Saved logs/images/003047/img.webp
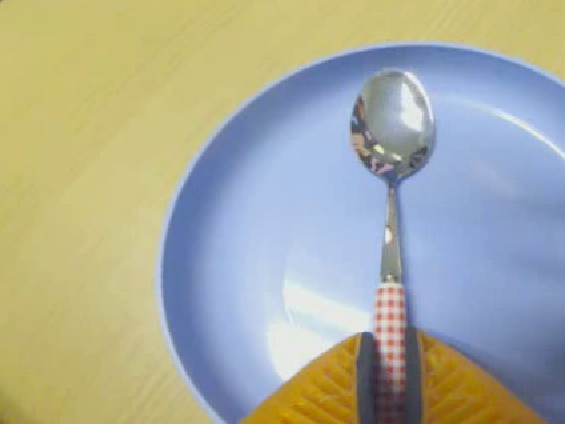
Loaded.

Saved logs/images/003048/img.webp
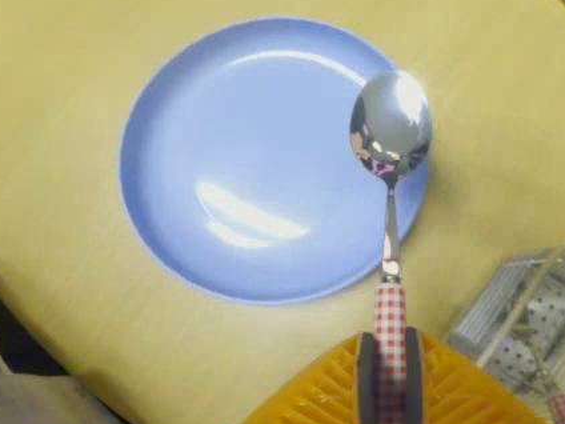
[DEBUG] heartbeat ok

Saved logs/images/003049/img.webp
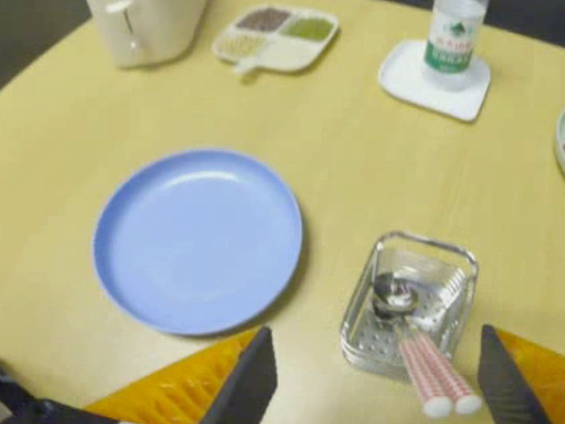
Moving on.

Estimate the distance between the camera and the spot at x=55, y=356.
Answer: 39.9 cm
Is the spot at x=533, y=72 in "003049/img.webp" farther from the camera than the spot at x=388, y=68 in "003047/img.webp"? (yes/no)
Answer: yes
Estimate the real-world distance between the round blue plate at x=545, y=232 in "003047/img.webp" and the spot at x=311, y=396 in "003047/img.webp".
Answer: 12.7 cm
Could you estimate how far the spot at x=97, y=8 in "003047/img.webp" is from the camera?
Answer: 32.9 cm
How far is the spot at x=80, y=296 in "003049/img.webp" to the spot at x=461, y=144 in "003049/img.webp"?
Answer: 46.4 cm
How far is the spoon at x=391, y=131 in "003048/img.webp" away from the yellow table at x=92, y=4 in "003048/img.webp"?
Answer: 38.0 cm
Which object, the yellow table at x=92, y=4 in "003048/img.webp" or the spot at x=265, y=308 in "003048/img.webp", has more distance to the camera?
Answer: the yellow table at x=92, y=4 in "003048/img.webp"
